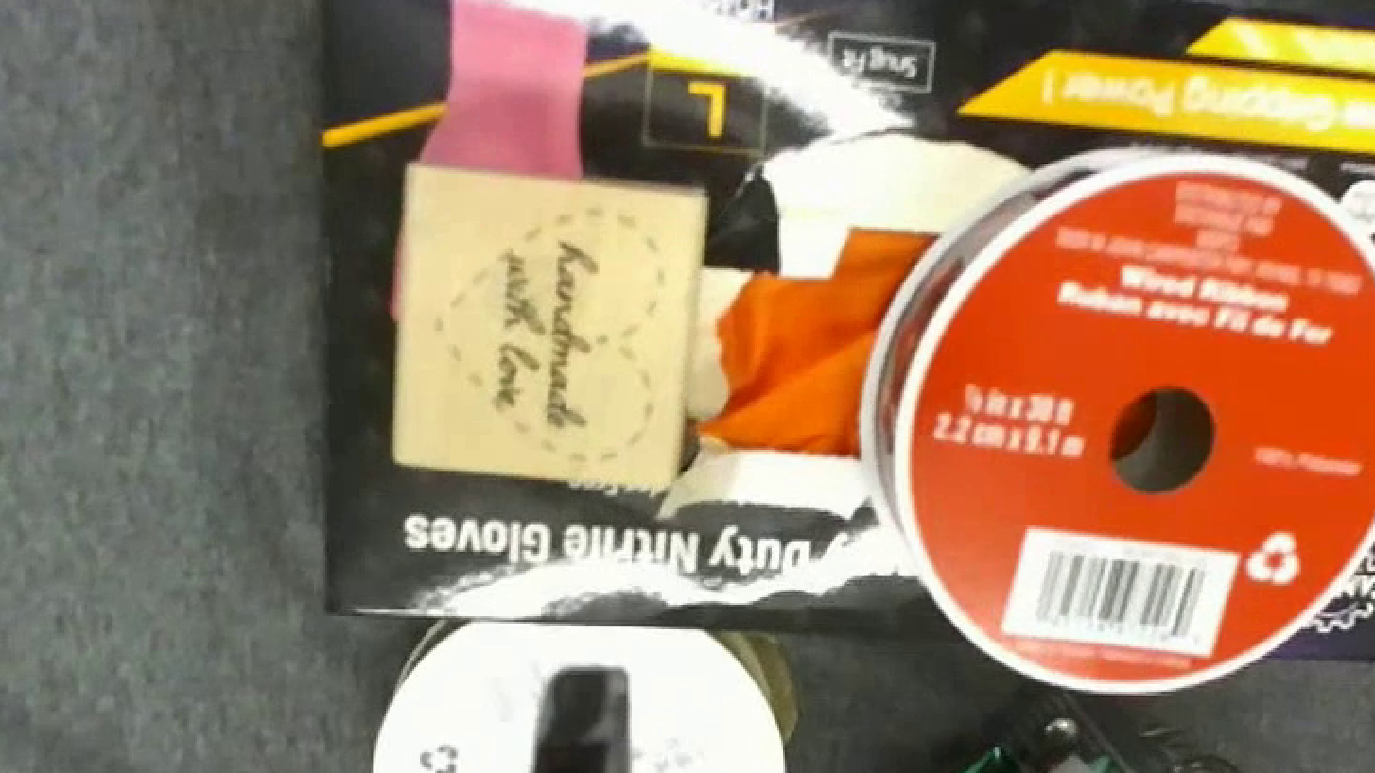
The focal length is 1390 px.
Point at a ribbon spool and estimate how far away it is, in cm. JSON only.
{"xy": [1143, 365], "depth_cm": 24.7}
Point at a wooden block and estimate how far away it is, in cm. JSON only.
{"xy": [547, 261], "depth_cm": 23.7}
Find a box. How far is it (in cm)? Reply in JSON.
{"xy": [840, 95], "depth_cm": 25.6}
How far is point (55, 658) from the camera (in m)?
0.341
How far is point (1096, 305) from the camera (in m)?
0.242
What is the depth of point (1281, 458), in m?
0.257
